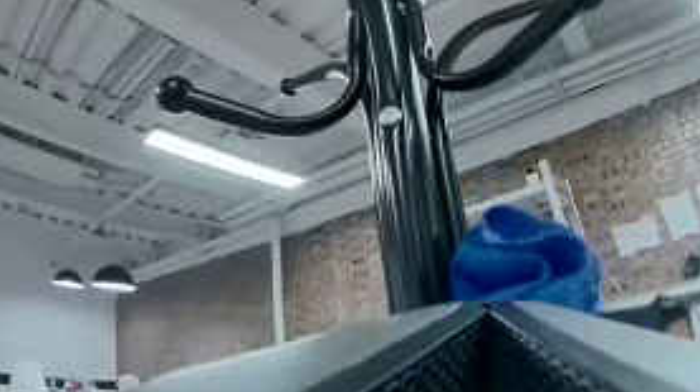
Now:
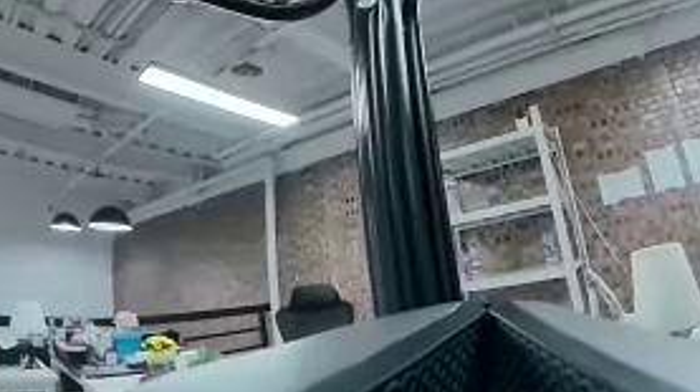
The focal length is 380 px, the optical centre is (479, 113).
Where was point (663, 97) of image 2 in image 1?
[672, 143]
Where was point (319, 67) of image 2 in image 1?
hidden
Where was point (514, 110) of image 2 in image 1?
[523, 164]
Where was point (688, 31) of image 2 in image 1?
[692, 75]
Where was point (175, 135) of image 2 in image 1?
[180, 195]
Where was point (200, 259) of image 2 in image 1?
[205, 321]
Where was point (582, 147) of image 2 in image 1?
[594, 199]
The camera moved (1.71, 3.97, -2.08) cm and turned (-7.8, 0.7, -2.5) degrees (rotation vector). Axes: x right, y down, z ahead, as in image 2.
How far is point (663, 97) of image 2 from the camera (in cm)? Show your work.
Match in image 1: (672, 143)
Lens distortion: too large to triangulate
Depth by eye ≈ 261.8 cm
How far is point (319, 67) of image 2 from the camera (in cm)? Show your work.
Match in image 1: hidden, so can't triangulate
Depth by eye ≈ 301.3 cm
